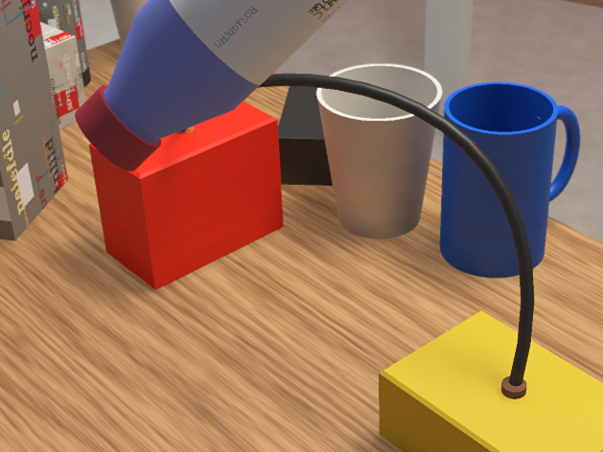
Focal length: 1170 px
### the depth at the bottle at (215, 46), in cm? Reply in plain English.
38.6cm from the camera.

### Give the 3D distance separating the cup at (379, 150) and the mug at (520, 164). (in cm) Reply in plain English.
9.9cm or so.

### In this picture, how far from the camera is the mug at (520, 164), in cm? Reply in plain English.
75.8cm.

### What's the depth of point (421, 165) in this frame, in cm? Reply in plain English.
Point (421, 165) sits about 82.5cm away.

### Quick sanity check: the cup at (379, 150) more than 50cm out from the camera? Write 1 for yes and 0 for no.
1

### Checking: how far is point (34, 176) from my camera right now, in cm? Reply in plain English.
Roughly 88.4cm from the viewpoint.

### So how far away from us is point (181, 184) in this picture, in cm? Reply in plain English.
78.4cm.

